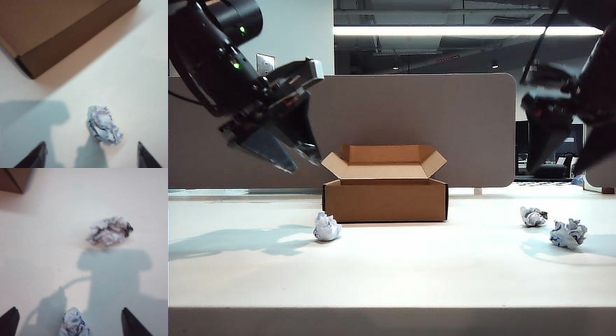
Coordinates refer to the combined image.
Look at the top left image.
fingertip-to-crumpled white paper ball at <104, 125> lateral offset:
0.005 m right
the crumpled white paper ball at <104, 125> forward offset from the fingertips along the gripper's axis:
0.074 m
